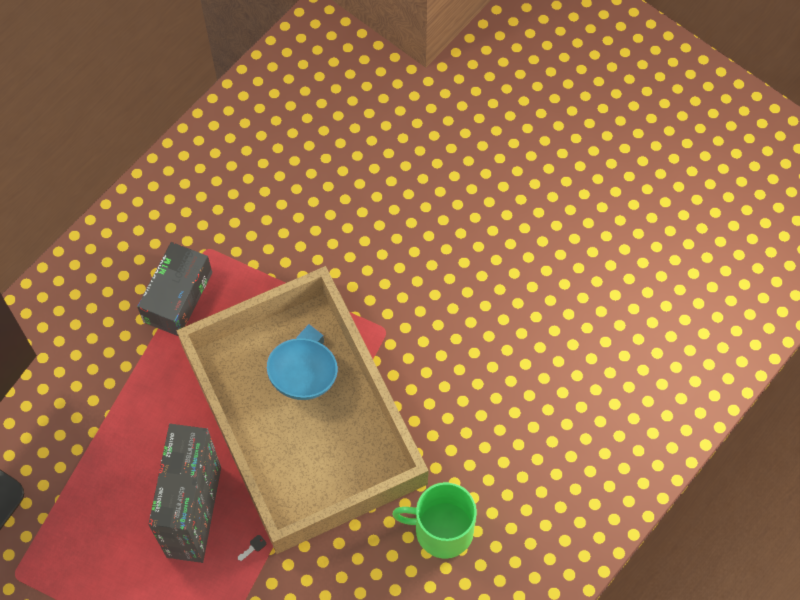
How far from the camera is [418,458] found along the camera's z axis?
2551mm

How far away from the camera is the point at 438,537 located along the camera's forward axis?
2.578m

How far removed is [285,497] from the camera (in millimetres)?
2603

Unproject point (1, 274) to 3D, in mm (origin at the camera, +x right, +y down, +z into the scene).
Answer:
(-849, -54, 3539)

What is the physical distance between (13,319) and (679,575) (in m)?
1.498

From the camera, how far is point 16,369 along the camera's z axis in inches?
99.51

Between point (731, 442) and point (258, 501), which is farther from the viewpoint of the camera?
point (731, 442)

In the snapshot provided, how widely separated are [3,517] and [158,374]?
33.0cm

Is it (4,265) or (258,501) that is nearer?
(258,501)

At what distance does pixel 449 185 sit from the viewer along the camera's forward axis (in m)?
2.818

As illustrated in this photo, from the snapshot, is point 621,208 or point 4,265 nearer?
point 621,208

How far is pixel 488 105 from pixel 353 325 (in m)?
0.502

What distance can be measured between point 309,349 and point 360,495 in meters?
0.270

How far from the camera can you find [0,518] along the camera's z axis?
2586 millimetres

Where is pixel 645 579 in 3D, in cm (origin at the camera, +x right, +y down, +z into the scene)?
(48.4, 55.1, 327.7)

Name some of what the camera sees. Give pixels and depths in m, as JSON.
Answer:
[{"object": "bowl", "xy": [302, 369], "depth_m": 2.657}, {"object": "mug", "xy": [442, 519], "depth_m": 2.589}]

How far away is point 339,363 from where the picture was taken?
268.9 cm

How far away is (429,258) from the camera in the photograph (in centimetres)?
276.6
